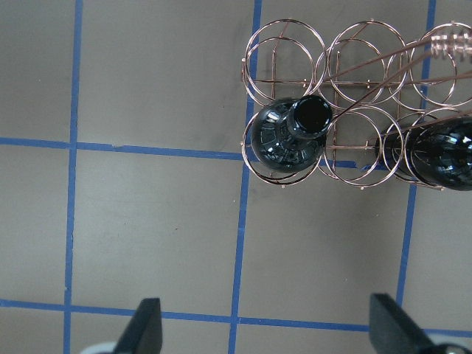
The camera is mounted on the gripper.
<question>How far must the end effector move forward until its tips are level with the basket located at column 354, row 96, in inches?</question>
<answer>About 12.9in.</answer>
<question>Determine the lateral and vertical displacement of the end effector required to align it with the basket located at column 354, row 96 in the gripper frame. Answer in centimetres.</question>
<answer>Right by 14.9cm; up by 14.0cm.</answer>
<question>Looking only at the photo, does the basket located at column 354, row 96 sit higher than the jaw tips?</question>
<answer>Yes.</answer>
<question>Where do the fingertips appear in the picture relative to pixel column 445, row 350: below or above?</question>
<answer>Above.</answer>
